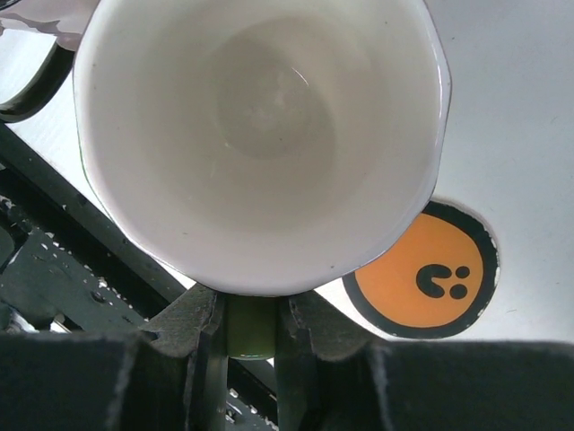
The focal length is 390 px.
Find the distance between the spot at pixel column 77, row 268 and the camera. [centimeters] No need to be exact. Roughly 23 centimeters.
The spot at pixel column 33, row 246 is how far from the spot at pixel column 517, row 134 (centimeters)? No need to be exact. 28 centimeters or so.
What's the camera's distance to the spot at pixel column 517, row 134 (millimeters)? The depth is 201 millimeters.
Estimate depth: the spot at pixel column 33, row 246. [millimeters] Maybe 225 millimeters.
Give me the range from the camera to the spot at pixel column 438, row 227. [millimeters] Looks like 216 millimeters.
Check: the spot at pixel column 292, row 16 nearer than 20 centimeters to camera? Yes.
